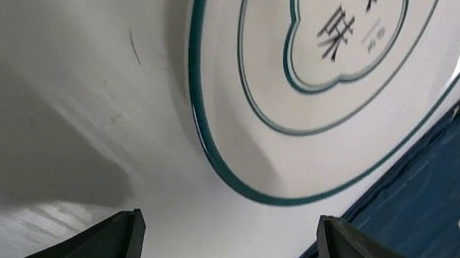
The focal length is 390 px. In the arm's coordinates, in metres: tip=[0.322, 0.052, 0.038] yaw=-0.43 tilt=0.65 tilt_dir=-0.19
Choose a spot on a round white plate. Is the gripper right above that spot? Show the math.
Round white plate: at (330, 44)
Going straight down, the gripper lands at: (190, 182)
Gap right in the image ≈ 0.071 m
Gap up in the image ≈ 0.044 m
Image right, in the arm's axes = (cos(yaw), sin(yaw)) = (cos(-0.43), sin(-0.43)) = (0.909, -0.417)
Image up, in the arm's axes = (-sin(yaw), cos(yaw)) = (0.417, 0.909)
Move = gap right × image right + gap up × image up = 0.071 × (0.909, -0.417) + 0.044 × (0.417, 0.909) = (0.083, 0.010) m
Target = tip + move = (0.322, 0.052) + (0.083, 0.010) = (0.405, 0.062) m
Length of the move = √(0.083² + 0.010²) = 0.084 m
Lined up (within 0.02 m)? 0.084 ≥ 0.02, so no
